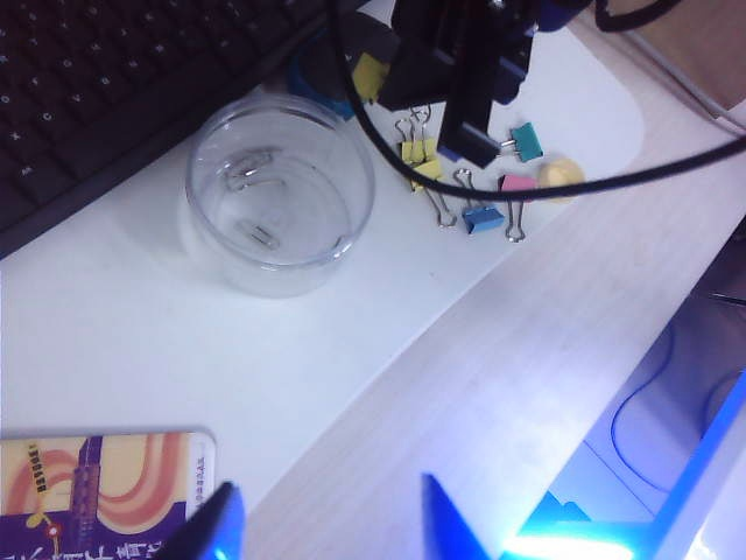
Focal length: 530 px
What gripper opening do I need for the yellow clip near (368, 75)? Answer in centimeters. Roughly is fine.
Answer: 2
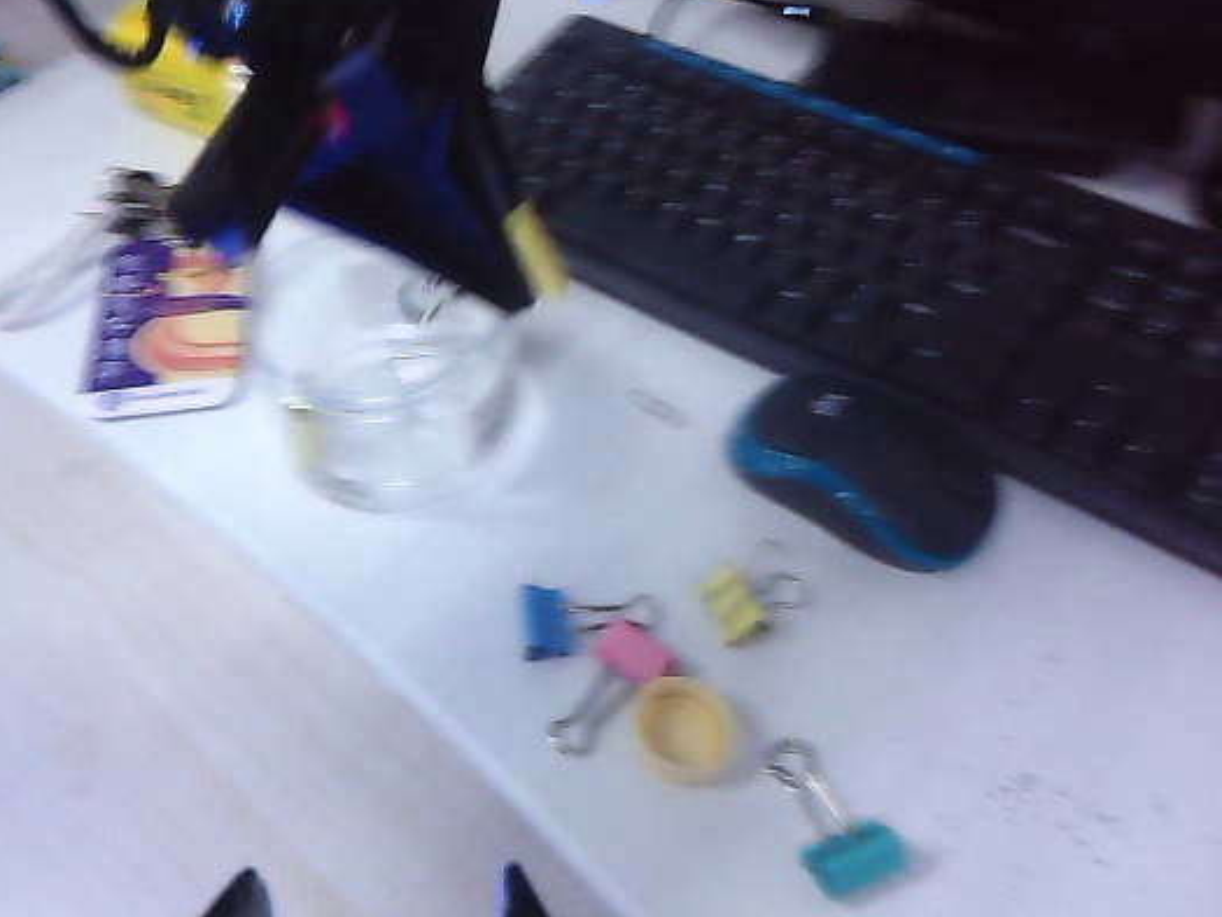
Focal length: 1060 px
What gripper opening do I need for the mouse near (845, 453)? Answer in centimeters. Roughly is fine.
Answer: 5
